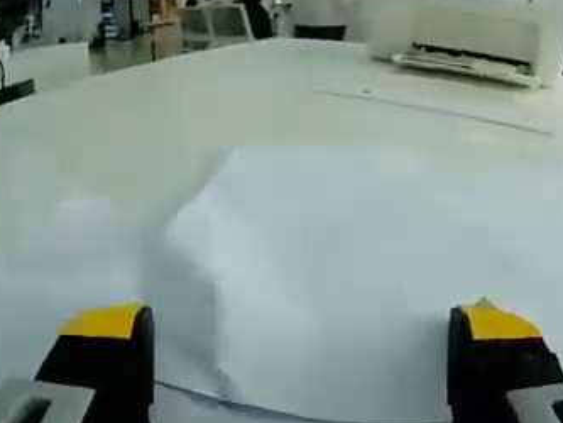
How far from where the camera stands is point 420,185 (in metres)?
0.21

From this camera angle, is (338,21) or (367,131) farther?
(338,21)

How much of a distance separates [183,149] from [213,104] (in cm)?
13.3

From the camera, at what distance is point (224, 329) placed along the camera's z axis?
0.13m

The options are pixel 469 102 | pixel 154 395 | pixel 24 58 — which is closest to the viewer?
pixel 154 395

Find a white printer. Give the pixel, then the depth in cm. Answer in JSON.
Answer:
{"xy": [459, 32], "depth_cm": 54.4}

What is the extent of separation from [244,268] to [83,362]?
0.09 meters

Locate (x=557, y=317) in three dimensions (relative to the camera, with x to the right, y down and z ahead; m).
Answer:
(0.111, 0.050, 0.111)

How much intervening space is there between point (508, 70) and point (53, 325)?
27.71 inches

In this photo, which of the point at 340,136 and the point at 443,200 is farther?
the point at 340,136

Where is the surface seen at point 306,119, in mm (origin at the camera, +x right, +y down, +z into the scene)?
(24, -87, 327)

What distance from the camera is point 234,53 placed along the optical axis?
74.9 cm

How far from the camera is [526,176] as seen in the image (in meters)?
0.21

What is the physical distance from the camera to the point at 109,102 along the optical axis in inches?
16.27

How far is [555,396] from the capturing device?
0.173ft

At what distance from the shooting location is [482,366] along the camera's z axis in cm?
7.3

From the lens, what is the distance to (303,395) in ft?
0.34

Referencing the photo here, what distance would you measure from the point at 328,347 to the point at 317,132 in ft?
0.69
